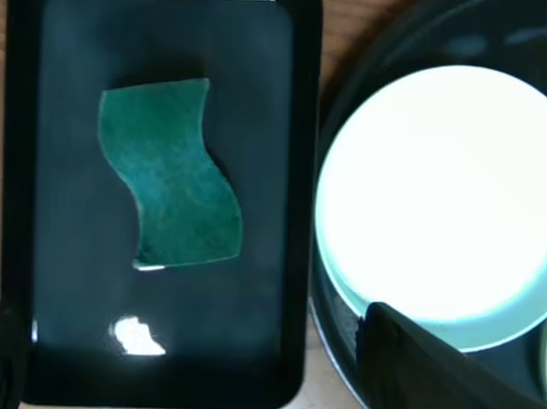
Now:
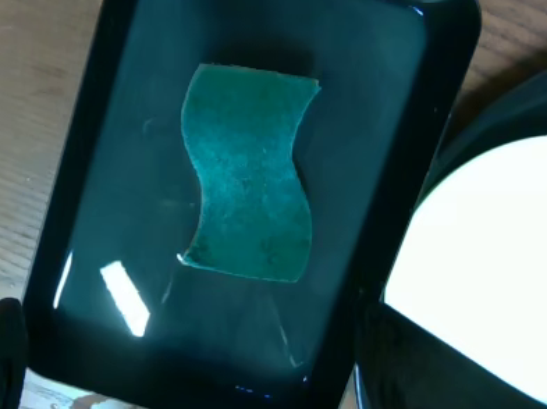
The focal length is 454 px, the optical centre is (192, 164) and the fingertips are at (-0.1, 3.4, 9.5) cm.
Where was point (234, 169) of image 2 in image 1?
[156, 172]
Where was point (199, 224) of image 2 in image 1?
[140, 229]
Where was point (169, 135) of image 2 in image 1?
[96, 159]
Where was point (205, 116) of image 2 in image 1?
[118, 134]
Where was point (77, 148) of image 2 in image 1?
[16, 191]
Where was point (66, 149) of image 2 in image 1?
[4, 194]
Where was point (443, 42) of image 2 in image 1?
[303, 21]
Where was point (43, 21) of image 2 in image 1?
out of view
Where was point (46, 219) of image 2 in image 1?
[3, 260]
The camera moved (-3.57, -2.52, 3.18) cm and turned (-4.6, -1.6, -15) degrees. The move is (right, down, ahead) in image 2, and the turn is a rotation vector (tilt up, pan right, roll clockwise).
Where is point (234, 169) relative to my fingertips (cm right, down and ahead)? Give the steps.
Match in image 1: (156, 172)
Lens distortion: small
Corrected for the turn = (156, 172) rotated by (4.6, 1.6, 15) degrees = (172, 128)
Parallax in x = 172 - 234 = -62 px
Pixels from centre = 172 - 192 = -20 px
Depth = (focal length × move right - pixels from centre × move ahead) / parallax = (454 × (-3.57) - (-20) × 3.18) / (-62) = (-1620.78 - (-63.6)) / (-62) = -1557.18 / (-62) = 25.1 cm
Right of the camera = (x - centre x) × depth / focal length = (234 - 192) × 25.1 / 454 = 2.3 cm
Down from the camera = (y - centre y) × depth / focal length = (169 - 164) × 25.1 / 454 = 0.3 cm
Offset = (right, down, depth) - fingertips = (2.3, 0.3, 25.1) - (-0.1, 3.4, 9.5) = (2.4, -3.1, 15.6) cm
Would the fingertips close on that exact spot? no
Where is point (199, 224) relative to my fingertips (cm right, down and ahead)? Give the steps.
Match in image 1: (140, 229)
Lens distortion: small
Corrected for the turn = (140, 229) rotated by (4.6, 1.6, 15) degrees = (143, 179)
Parallax in x = 143 - 199 = -56 px
Pixels from centre = 143 - 192 = -49 px
Depth = (focal length × move right - pixels from centre × move ahead) / parallax = (454 × (-3.57) - (-49) × 3.18) / (-56) = (-1620.78 - (-155.82)) / (-56) = -1464.96 / (-56) = 26.2 cm
Right of the camera = (x - centre x) × depth / focal length = (199 - 192) × 26.2 / 454 = 0.4 cm
Down from the camera = (y - centre y) × depth / focal length = (224 - 164) × 26.2 / 454 = 3.5 cm
Offset = (right, down, depth) - fingertips = (0.4, 3.5, 26.2) - (-0.1, 3.4, 9.5) = (0.5, 0.1, 16.7) cm
Would the fingertips close on that exact spot? no
